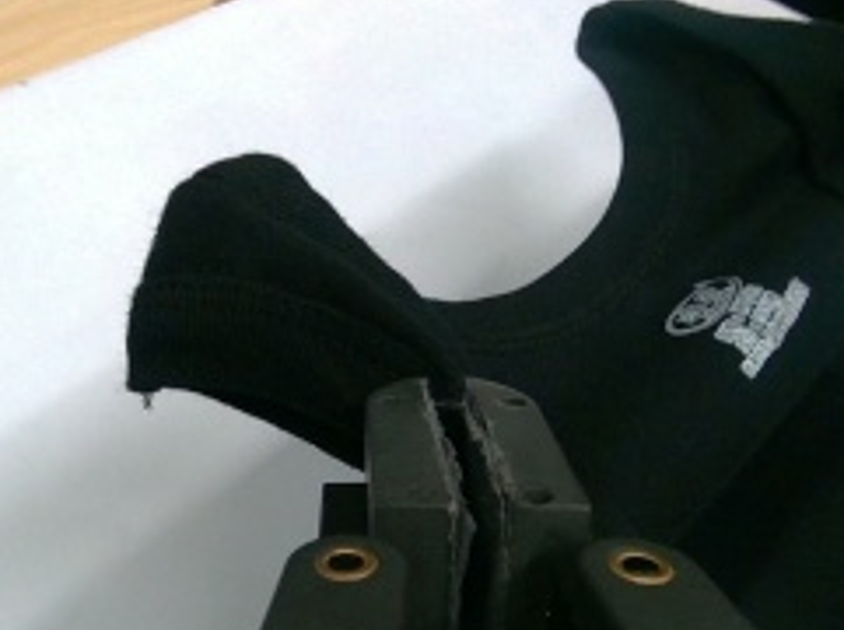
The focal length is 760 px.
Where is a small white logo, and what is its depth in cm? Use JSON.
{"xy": [751, 313], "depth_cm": 14.3}
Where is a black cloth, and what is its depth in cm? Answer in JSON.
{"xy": [789, 495], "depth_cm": 25.0}
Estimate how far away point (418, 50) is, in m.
0.378
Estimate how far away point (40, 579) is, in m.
0.202
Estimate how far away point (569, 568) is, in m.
0.074
